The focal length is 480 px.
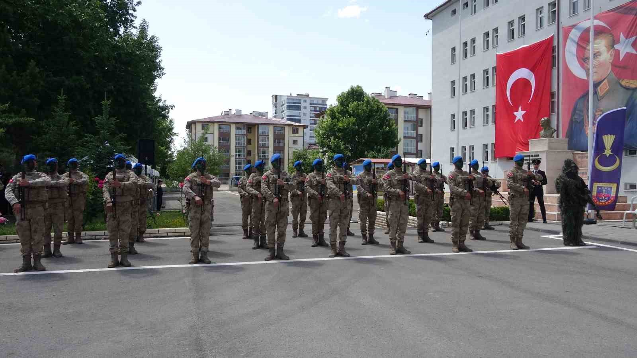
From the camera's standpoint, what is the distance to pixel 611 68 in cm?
2455

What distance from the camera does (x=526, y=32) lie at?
33.9 meters

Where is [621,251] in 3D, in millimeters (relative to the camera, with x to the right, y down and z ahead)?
(6810, 1643, 10719)

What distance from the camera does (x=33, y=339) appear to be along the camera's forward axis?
487cm

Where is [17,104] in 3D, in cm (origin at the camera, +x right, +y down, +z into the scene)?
(-1183, -292, 1875)

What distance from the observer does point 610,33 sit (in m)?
24.7

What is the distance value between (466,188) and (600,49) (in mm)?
19582

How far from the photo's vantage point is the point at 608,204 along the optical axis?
1562cm

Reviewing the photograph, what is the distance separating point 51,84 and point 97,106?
2.60 meters

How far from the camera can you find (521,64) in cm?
3178

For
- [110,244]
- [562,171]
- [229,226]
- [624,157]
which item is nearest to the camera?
[110,244]

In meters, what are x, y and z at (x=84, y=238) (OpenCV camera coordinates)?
(-6.34, 1.61, 12.93)

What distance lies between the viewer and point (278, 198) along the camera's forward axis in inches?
391

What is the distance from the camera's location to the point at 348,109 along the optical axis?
177 feet

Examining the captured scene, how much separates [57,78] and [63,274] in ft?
51.0

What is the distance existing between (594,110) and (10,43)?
28.4 m

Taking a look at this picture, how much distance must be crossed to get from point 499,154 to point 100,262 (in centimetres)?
3037

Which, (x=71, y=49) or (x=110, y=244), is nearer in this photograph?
(x=110, y=244)

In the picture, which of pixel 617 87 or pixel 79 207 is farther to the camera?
pixel 617 87

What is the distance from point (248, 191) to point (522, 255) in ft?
20.8

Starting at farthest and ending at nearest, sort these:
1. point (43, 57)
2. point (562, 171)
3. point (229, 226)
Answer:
point (43, 57) → point (229, 226) → point (562, 171)

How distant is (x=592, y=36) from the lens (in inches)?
723

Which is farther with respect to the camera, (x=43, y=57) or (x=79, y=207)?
(x=43, y=57)
